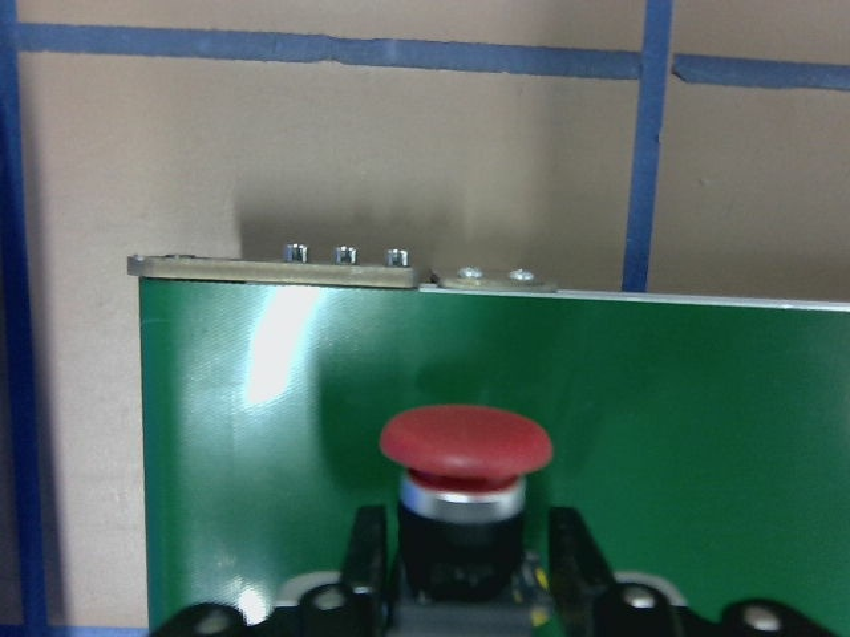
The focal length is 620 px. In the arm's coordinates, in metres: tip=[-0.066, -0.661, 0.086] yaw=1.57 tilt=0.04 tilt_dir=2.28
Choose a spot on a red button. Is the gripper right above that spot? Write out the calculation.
Red button: pixel (465, 458)
Going straight down, the gripper lands at: (476, 541)
Gap right in the image ≈ -0.004 m
Gap up in the image ≈ 0.029 m
Image right, in the arm's axes = (cos(yaw), sin(yaw)) = (cos(1.57), sin(1.57)) = (0.001, 1.000)
Image up, in the arm's axes = (-sin(yaw), cos(yaw)) = (-1.000, 0.001)
Move = gap right × image right + gap up × image up = -0.004 × (0.001, 1.000) + 0.029 × (-1.000, 0.001) = (-0.029, -0.004) m
New position = tip + move = (-0.066, -0.661) + (-0.029, -0.004) = (-0.095, -0.665) m
Length of the move = √((-0.029)² + (-0.004)²) = 0.029 m
Lined up (within 0.02 m)? 0.029 ≥ 0.02, so no
